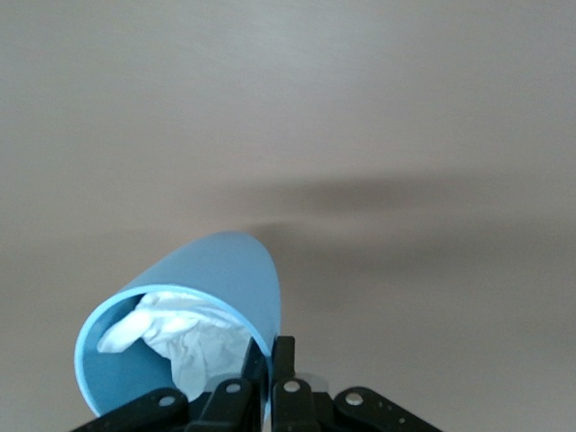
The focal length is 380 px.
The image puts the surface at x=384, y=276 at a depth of 33.1 centimeters.
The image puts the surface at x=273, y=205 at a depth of 31.8 centimeters.
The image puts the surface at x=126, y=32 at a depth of 28.6 centimeters.
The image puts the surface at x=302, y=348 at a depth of 35.7 centimeters.
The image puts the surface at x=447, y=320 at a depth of 34.0 centimeters.
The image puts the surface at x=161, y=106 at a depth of 30.0 centimeters.
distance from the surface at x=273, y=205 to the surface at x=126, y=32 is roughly 17.5 centimeters
